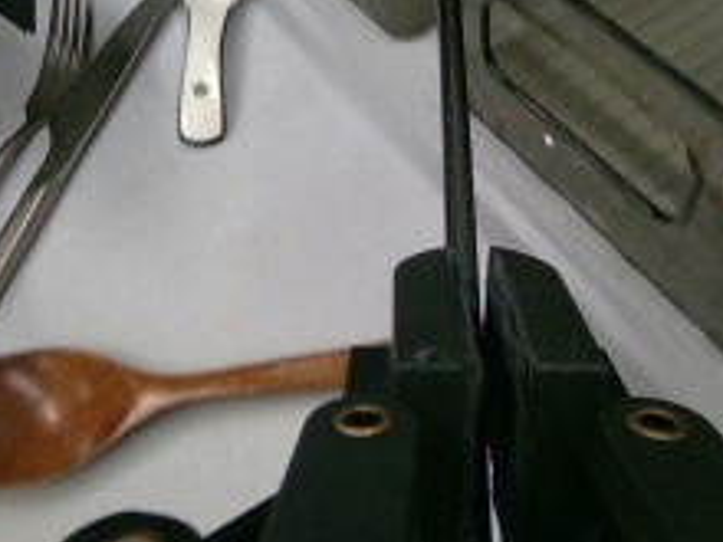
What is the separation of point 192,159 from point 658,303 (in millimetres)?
171

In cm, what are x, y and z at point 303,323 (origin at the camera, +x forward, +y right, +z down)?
(22.4, -1.7, 1.6)

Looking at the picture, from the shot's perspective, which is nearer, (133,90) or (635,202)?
(635,202)

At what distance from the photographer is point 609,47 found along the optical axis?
6.46 inches

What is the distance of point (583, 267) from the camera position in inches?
8.53

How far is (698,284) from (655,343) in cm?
2.2

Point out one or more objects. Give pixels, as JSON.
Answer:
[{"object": "chopstick", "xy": [451, 106]}]

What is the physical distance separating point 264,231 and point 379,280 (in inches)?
1.81

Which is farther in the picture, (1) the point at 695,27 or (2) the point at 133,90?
(2) the point at 133,90

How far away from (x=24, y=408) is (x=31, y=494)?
0.084 ft

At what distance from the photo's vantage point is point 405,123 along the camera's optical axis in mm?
260

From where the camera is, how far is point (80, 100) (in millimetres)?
292

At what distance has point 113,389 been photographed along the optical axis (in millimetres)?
209

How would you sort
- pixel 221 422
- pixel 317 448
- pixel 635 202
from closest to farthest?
pixel 317 448 < pixel 635 202 < pixel 221 422

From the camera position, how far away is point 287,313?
227 millimetres

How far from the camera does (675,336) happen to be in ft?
0.655

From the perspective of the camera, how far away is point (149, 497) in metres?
0.204

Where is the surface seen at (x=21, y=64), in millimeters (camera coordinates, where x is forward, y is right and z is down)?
(315, -148, -90)
